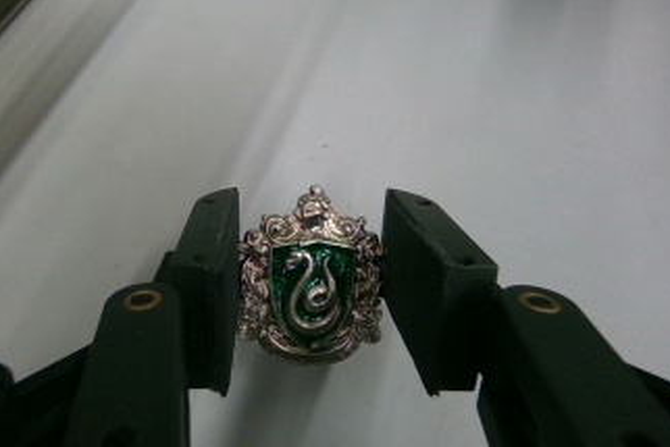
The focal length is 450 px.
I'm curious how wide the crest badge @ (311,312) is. 2.7cm
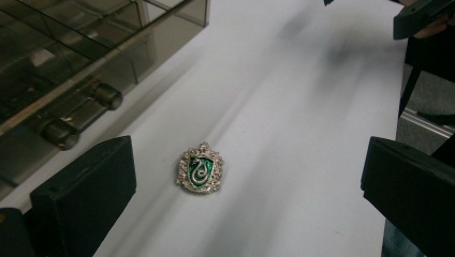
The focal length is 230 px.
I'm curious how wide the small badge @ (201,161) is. 3.3cm
